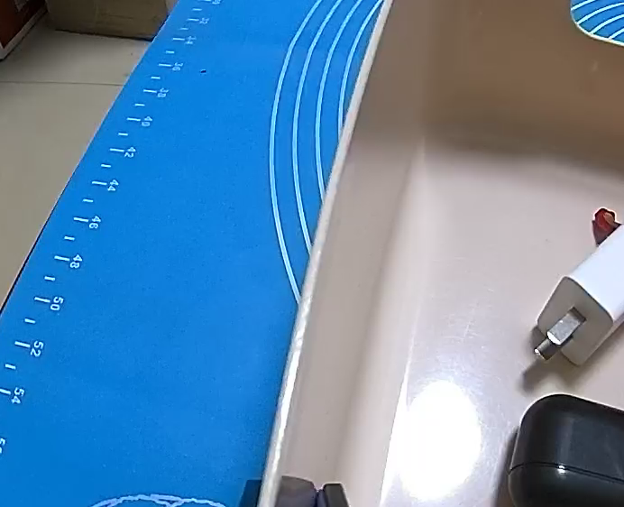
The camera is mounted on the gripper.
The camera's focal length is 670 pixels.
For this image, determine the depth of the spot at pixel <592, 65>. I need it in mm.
About 259 mm.
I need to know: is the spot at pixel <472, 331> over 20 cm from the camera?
Yep.
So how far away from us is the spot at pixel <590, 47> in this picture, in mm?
About 254 mm.
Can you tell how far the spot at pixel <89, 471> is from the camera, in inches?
About 8.3 in.
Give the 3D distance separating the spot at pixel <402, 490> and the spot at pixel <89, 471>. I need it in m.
About 0.106 m.
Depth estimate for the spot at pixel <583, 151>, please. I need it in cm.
About 28.6 cm.
